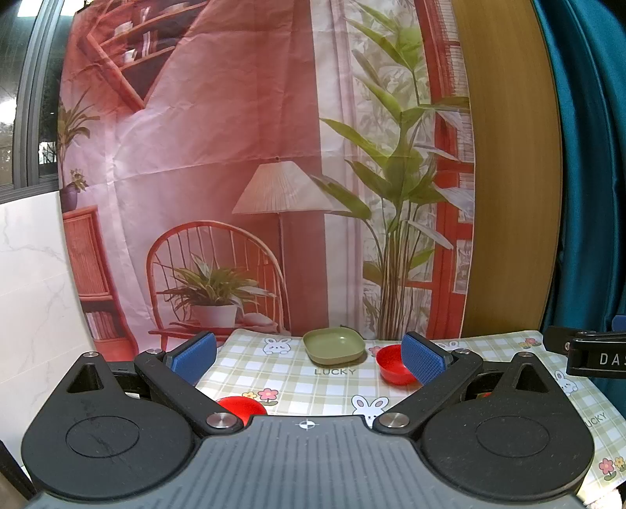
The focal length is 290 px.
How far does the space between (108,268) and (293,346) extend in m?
0.610

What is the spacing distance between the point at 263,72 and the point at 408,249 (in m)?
0.553

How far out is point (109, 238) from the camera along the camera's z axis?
0.707m

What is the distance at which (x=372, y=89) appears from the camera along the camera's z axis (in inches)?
22.48

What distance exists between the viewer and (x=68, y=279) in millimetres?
750

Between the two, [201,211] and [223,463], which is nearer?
[223,463]

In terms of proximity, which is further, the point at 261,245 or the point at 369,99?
the point at 261,245

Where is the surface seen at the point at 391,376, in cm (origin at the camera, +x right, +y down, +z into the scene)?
(16.5, 22.8, 54.9)

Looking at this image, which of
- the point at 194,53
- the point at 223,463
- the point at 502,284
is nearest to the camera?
the point at 223,463

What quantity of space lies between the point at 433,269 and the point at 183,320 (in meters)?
0.718

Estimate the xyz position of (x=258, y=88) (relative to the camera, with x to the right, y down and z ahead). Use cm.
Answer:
(-12.3, -40.9, 58.2)

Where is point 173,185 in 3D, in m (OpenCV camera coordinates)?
(-0.350, -0.200, 0.663)

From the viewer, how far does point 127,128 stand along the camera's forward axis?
61.2cm

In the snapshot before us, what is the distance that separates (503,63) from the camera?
0.479 meters

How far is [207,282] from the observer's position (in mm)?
759

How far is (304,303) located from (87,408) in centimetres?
72.3

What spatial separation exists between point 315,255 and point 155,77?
65.1 cm

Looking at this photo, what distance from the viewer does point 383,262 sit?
71.5 centimetres

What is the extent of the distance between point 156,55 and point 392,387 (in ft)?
3.299

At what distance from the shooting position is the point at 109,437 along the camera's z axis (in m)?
0.044

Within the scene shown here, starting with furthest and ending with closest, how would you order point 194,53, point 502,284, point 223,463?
point 502,284 > point 194,53 > point 223,463

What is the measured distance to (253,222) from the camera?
69.6cm
